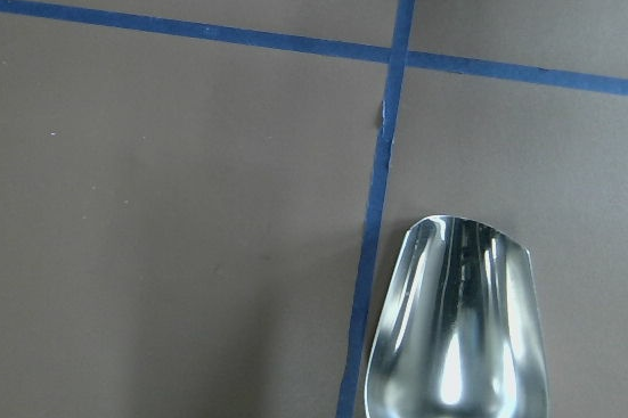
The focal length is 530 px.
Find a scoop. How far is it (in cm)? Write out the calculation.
Location: (457, 369)
Opposite edges: (377, 326), (539, 326)
Span in the image = 539 - 377 = 162 px
Actual span ≈ 9.1 cm
Depth = focal length × actual span / span in the image = 530 × 9.1 / 162 = 29.8 cm
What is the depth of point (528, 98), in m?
0.326
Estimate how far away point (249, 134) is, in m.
0.339
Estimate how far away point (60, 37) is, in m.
0.353
